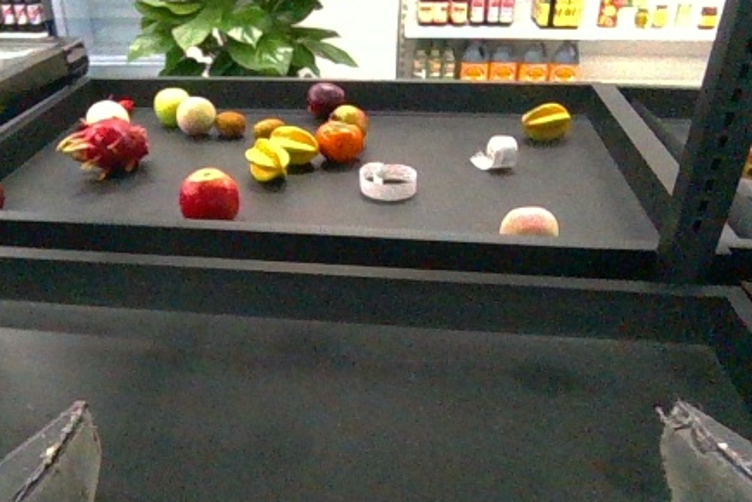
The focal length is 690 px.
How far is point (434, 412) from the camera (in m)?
0.709
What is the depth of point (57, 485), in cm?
8.4
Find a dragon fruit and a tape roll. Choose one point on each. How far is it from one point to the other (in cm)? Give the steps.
Dragon fruit: at (109, 144), depth: about 120.2 cm
Tape roll: at (386, 182), depth: about 116.4 cm
Gap in the image plane: about 48.4 cm
Depth gap = 120.2 - 116.4 = 3.8 cm
Distance = sqrt(gap in the image plane^2 + depth gap^2) = sqrt(48.4^2 + 3.8^2) = 48.5 cm
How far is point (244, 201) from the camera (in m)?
1.141
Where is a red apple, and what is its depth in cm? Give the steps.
Pixel: (210, 191)
Edge pixels: (180, 193), (239, 193)
Apparent size = 239 - 180 = 59 px
Real size: about 8.9 cm
Distance from the camera = focal length * real size / apparent size = 690 * 8.9 / 59 = 104.1 cm
